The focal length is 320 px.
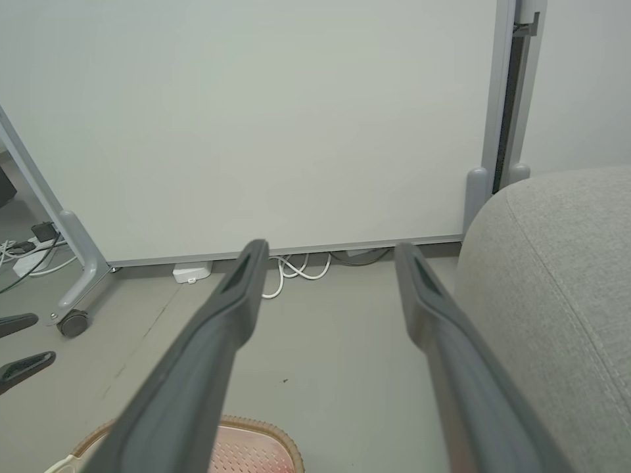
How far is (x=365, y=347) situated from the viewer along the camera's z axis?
621 millimetres

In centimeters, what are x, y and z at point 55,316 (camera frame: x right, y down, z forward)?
(-60.2, 18.5, 76.0)

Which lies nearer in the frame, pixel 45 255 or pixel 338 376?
pixel 338 376

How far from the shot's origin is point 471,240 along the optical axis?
0.403m

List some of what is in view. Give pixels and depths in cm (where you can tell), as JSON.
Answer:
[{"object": "black caster", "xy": [75, 322], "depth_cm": 78.3}, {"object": "light-grey fabric sofa", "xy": [626, 296], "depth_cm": 20.1}, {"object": "loose white cable coil", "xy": [294, 269]}, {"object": "floor", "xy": [324, 368], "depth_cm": 59.9}, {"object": "small white box", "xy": [193, 270], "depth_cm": 88.0}]

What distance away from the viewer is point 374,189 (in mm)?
683

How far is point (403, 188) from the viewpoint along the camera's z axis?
67.4cm

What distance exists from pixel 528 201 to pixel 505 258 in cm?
8.0

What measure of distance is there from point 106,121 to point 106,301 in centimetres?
48.1

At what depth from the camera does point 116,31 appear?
562 mm

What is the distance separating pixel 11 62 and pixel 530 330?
935 millimetres

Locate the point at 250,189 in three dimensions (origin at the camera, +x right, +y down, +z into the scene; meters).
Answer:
(-0.144, -0.103, 0.717)

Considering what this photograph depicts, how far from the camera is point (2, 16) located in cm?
56.5

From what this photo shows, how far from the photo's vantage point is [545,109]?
550mm

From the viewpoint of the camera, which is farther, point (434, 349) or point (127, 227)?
point (127, 227)

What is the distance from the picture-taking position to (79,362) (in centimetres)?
71.9

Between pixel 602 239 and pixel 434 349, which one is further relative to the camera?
pixel 602 239

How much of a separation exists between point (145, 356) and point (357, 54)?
733mm
